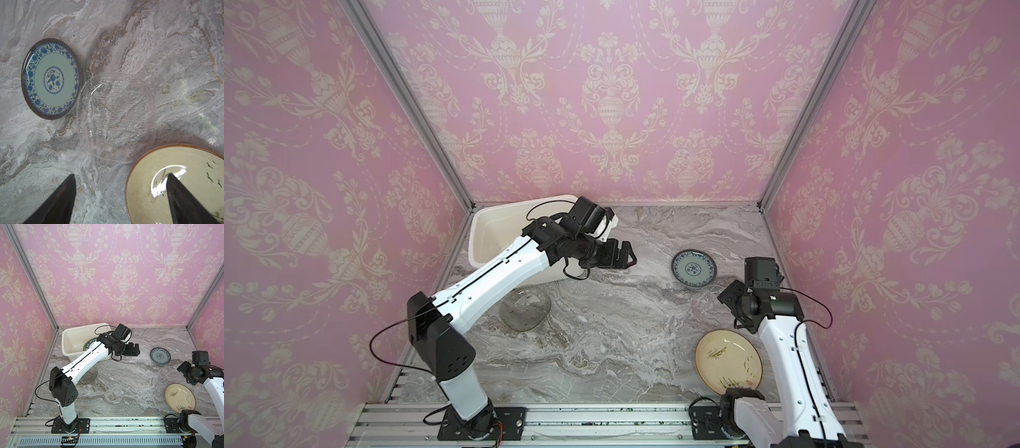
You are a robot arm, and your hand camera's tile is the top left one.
**Question:** Along the tool's up/down axis, how far is the blue-patterned plate at (51, 78) from the gripper's pointing line in metres? Number only. Positive means down.
**Answer:** -0.021

**Question:** How much up-down offset separates the cream plate at (192, 184) from the TCP's approach line in the tool frame in metres? Number only. Use signs: + is down.
**Answer:** +0.108

**Question:** lateral offset of the cream plate at (192, 184) from the end effector's fingertips. Use metres. Number only. Count left as positive.
**Answer:** -0.120

**Question:** What is the lateral distance, with direction, from the gripper tips to the blue-patterned plate at (51, 78) in metres? Number only. Positive means left.
**Answer:** +0.144

**Question:** From the fingertips, how far forward (along the gripper axis) is the cream plate at (192, 184) in metres? Number only.
**Answer:** 0.069

